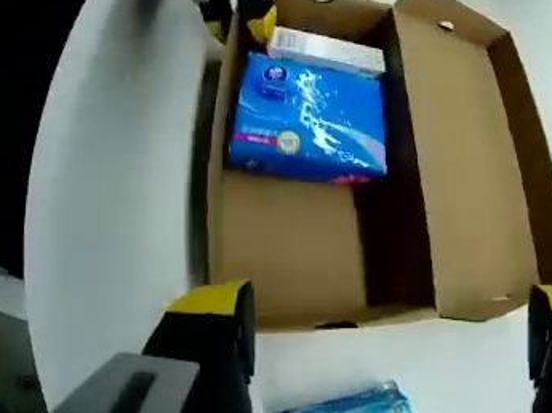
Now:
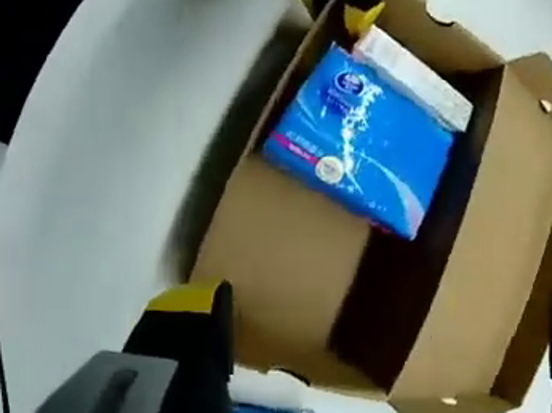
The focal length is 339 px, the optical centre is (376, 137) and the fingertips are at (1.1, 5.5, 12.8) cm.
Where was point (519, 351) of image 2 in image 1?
[544, 233]
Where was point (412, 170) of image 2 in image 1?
[356, 117]
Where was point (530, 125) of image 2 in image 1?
[439, 46]
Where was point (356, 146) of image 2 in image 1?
[302, 116]
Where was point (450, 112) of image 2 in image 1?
[366, 62]
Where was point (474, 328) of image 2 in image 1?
[486, 225]
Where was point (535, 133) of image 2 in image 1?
[447, 50]
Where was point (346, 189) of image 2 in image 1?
[311, 156]
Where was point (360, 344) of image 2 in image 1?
[392, 286]
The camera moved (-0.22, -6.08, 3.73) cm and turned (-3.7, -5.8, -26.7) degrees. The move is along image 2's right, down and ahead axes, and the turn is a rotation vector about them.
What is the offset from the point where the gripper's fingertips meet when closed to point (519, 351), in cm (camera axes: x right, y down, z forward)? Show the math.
In image 1: (544, 233)
Lens distortion: too large to triangulate
Depth by eye: about 27.0 cm
Right of the camera: about 14.4 cm
Down from the camera: about 21.6 cm
Offset = (right, down, depth) - fingertips = (14.4, 21.6, 27.0) - (1.1, 5.5, 12.8) = (13.3, 16.1, 14.2) cm
Would the fingertips close on that exact spot? no
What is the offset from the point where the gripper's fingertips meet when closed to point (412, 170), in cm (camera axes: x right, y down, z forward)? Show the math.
In image 1: (356, 117)
Lens distortion: small
Corrected for the turn = (356, 117) rotated by (3.7, 5.8, 26.7) degrees = (405, 97)
Shift in y = 97 - 170 = -73 px
Pixels from centre = 97 - 137 = -40 px
Depth = (focal length * move down - pixels from centre * move ahead) / shift = (339 * (-6.08) - (-40) * 3.73) / (-73) = (-2061.12 - (-149.2)) / (-73) = -1911.92 / (-73) = 26.2 cm
Right of the camera = (x - centre x) * depth / focal length = (412 - 376) * 26.2 / 339 = 2.8 cm
Down from the camera = (y - centre y) * depth / focal length = (170 - 137) * 26.2 / 339 = 2.6 cm
Offset = (right, down, depth) - fingertips = (2.8, 2.6, 26.2) - (1.1, 5.5, 12.8) = (1.7, -2.9, 13.4) cm
Would the fingertips close on that exact spot? no
